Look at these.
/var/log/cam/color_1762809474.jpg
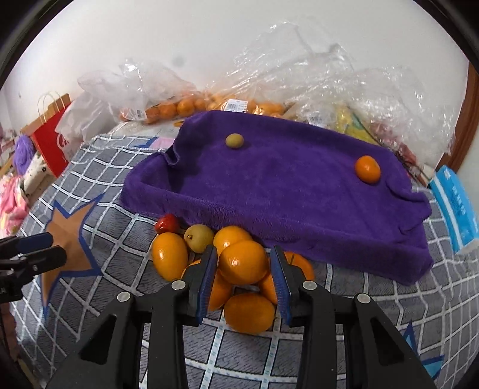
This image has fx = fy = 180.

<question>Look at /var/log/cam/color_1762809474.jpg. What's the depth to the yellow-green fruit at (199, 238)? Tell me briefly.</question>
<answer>Depth: 15.0 cm.</answer>
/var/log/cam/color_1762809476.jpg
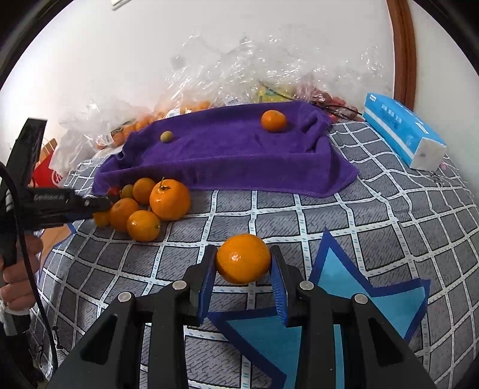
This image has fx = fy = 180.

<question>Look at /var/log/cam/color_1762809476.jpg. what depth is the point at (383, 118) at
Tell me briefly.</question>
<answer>The depth is 21.1 cm.</answer>
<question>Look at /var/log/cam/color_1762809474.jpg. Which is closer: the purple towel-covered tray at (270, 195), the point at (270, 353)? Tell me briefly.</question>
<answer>the point at (270, 353)</answer>
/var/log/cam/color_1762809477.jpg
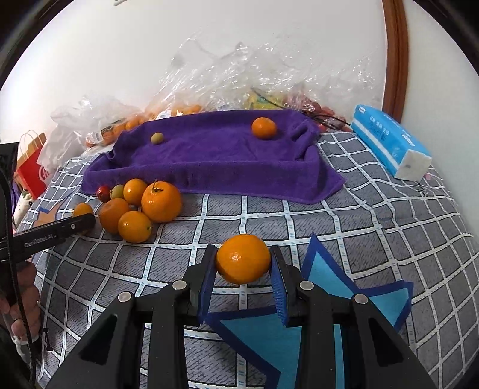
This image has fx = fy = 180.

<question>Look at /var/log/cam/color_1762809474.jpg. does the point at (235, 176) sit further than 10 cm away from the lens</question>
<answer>yes</answer>
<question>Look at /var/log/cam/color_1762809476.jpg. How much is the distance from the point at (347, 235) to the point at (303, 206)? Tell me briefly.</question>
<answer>Estimated: 5.0 cm.</answer>
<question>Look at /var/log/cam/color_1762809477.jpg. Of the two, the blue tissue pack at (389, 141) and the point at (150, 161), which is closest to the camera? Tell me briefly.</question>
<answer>That would be the blue tissue pack at (389, 141).</answer>
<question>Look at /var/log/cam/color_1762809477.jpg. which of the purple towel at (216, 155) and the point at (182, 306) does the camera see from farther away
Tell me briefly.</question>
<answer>The purple towel at (216, 155) is further.</answer>
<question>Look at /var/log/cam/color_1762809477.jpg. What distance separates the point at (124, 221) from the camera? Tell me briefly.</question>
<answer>Estimated at 15.3 cm.</answer>
